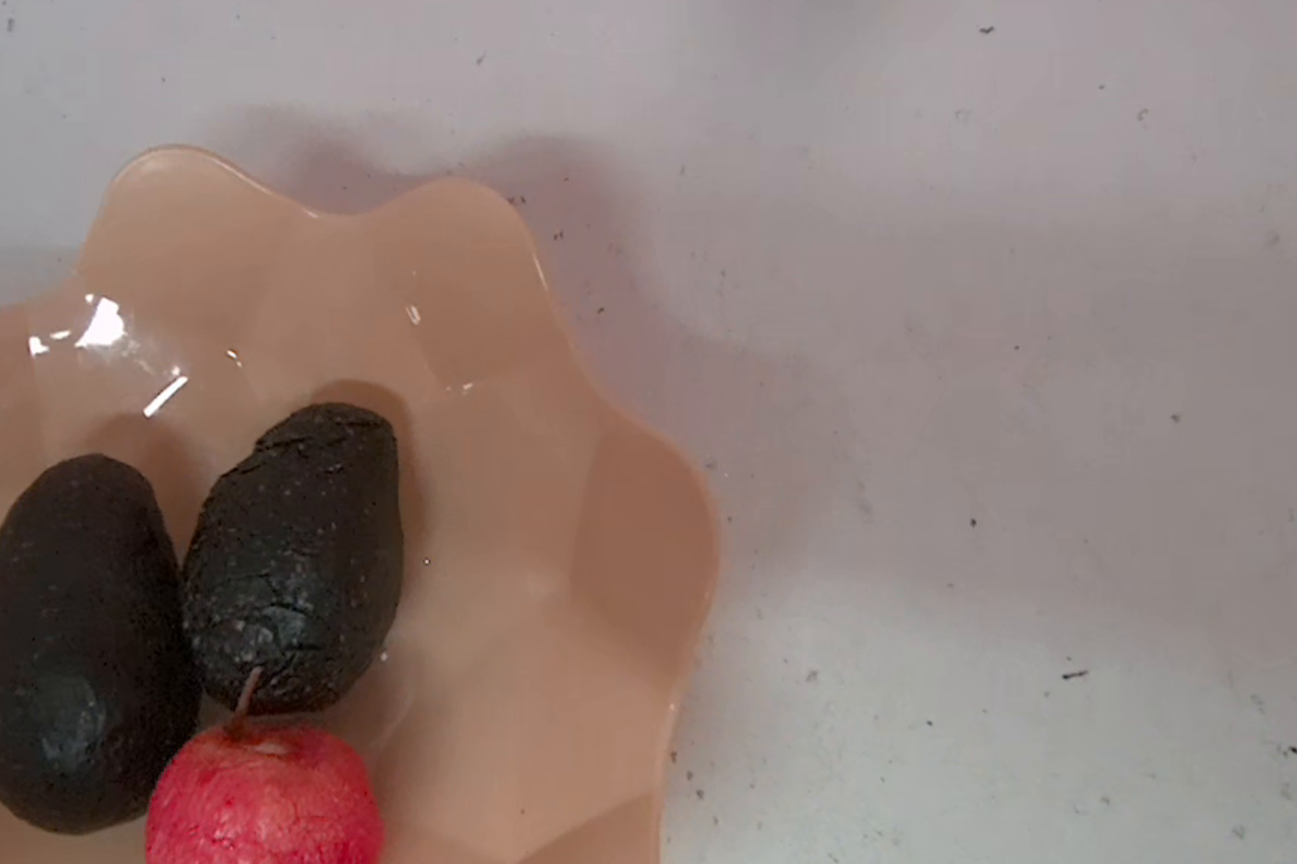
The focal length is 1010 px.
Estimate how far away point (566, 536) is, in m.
0.283
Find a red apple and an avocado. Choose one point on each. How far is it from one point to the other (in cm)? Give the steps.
Red apple: at (261, 819), depth: about 24.2 cm
Avocado: at (71, 643), depth: about 25.8 cm
Gap in the image plane: about 6.4 cm
Depth gap = 25.8 - 24.2 = 1.6 cm
Straight-line distance = sqrt(gap in the image plane^2 + depth gap^2) = sqrt(6.4^2 + 1.6^2) = 6.6 cm
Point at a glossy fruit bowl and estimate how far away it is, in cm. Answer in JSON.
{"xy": [230, 304], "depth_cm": 31.1}
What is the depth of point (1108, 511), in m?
0.281
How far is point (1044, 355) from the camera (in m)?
0.297
